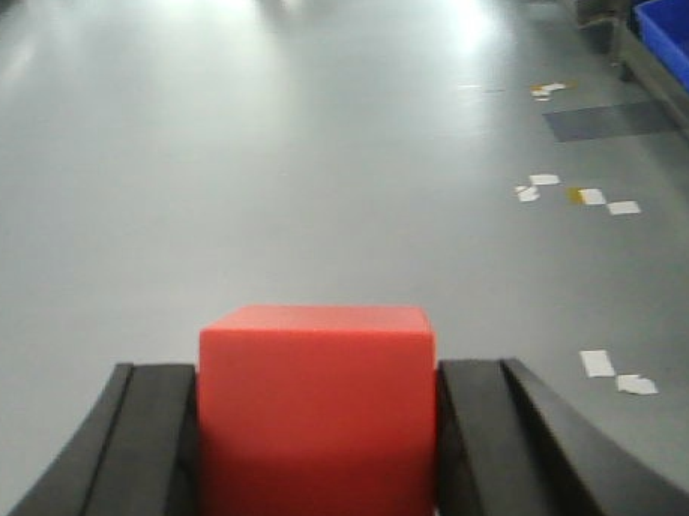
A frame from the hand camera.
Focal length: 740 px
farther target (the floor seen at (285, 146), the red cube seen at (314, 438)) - the floor
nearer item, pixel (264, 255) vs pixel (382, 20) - pixel (264, 255)
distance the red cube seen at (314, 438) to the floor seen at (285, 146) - 2.10 m
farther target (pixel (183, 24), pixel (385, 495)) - pixel (183, 24)
